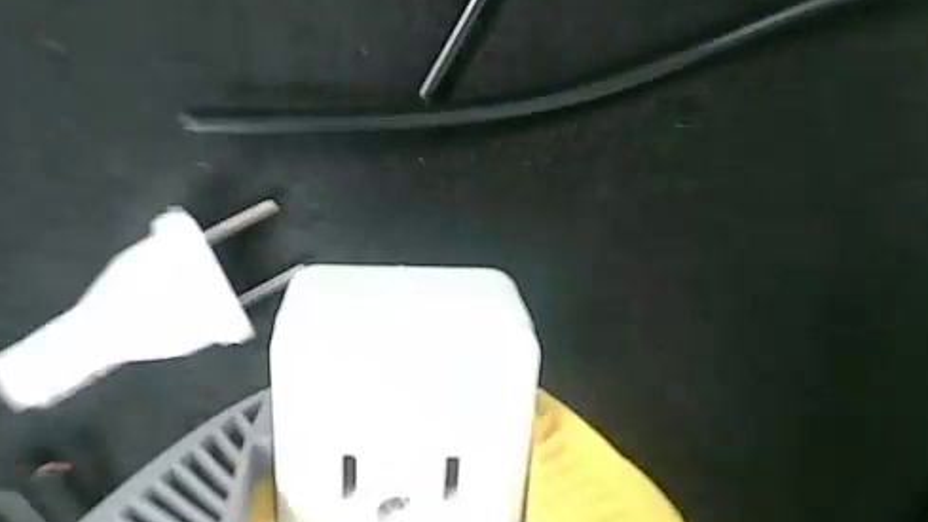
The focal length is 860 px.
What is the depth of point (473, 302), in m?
0.106
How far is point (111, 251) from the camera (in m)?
0.156
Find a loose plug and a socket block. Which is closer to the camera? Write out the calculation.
Loose plug: pixel (143, 314), depth ≈ 14.3 cm
Socket block: pixel (397, 369), depth ≈ 9.9 cm
Compare the depths: 9.9 < 14.3
Closer to the camera: socket block
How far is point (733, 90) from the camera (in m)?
0.149
